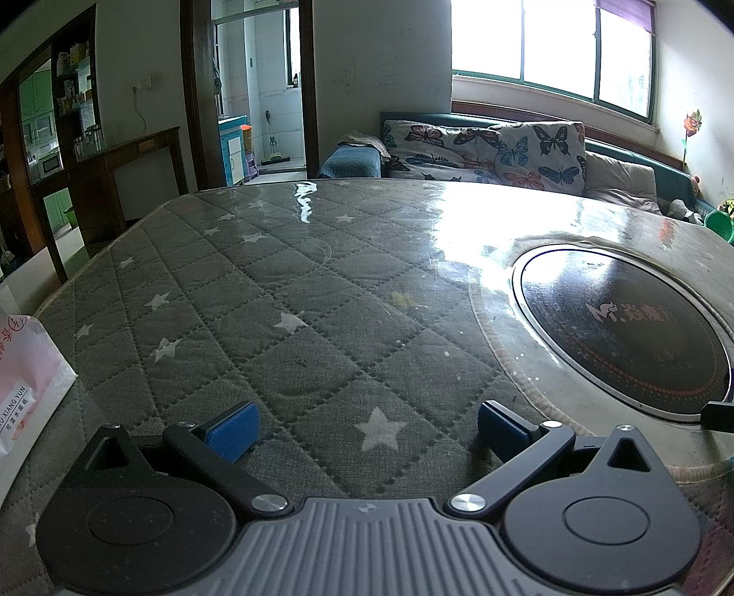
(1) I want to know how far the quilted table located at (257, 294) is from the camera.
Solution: 9 inches
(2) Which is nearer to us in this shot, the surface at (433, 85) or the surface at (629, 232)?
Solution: The surface at (629, 232)
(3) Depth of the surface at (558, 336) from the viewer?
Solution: 8 inches
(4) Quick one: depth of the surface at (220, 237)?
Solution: 13 inches
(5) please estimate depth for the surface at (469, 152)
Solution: 60 inches
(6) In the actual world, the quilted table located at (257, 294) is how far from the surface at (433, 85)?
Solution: 77 inches
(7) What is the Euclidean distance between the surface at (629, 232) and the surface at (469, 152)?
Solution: 54 inches
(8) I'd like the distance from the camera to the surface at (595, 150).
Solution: 61 inches
